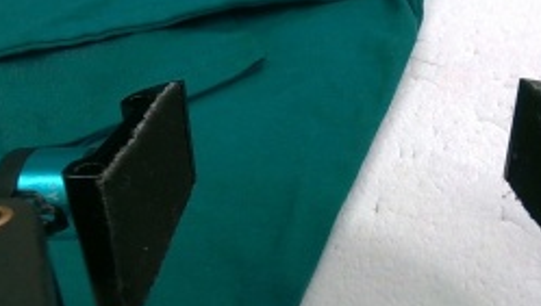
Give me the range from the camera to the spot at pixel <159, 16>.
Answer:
0.213 metres
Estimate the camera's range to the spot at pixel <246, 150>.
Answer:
0.165 metres
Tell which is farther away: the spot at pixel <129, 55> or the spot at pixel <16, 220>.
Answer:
the spot at pixel <129, 55>
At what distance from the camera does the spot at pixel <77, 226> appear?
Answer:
0.077 metres
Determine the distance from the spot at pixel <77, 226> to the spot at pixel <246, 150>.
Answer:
0.091 metres
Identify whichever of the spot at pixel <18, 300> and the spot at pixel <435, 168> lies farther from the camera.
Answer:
the spot at pixel <435, 168>
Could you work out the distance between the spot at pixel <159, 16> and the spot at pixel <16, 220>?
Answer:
0.160 metres
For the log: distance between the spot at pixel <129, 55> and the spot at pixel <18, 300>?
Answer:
0.159 metres
